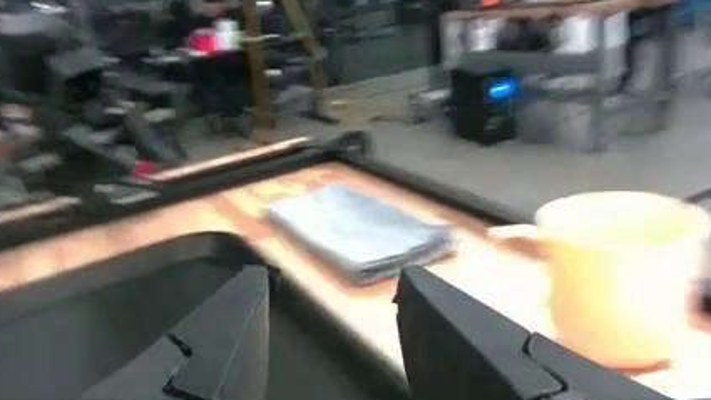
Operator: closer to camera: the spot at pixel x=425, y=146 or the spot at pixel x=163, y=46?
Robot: the spot at pixel x=425, y=146
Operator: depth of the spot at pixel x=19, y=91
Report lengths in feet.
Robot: 1.8 feet
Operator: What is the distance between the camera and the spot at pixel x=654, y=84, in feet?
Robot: 11.3 feet
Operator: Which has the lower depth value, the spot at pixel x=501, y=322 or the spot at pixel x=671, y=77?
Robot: the spot at pixel x=501, y=322
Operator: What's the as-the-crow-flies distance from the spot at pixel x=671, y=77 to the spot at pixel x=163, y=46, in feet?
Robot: 11.9 feet
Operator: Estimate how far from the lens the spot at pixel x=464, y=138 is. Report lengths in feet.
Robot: 12.4 feet
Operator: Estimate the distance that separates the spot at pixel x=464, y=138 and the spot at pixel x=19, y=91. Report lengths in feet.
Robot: 11.2 feet
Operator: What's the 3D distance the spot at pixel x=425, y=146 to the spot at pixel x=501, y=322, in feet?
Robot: 12.2 feet
